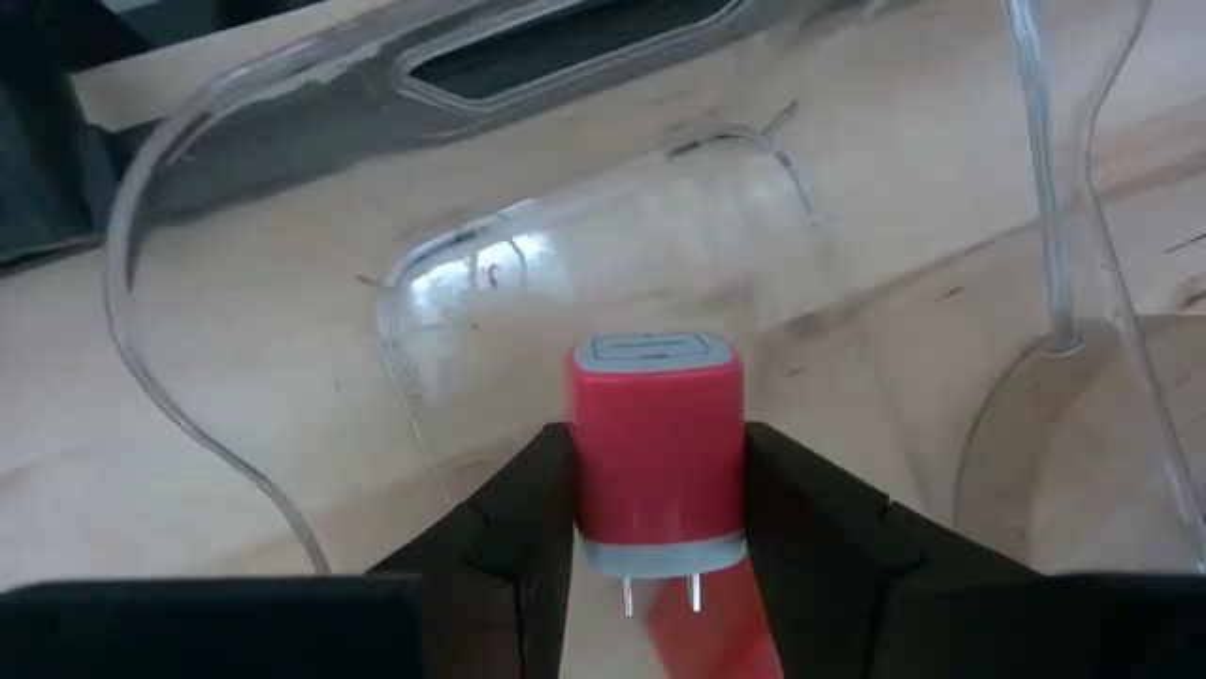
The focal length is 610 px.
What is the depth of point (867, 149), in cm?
21.0
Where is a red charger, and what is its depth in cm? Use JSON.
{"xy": [654, 398], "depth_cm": 9.4}
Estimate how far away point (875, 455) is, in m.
0.213
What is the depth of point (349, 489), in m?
0.184
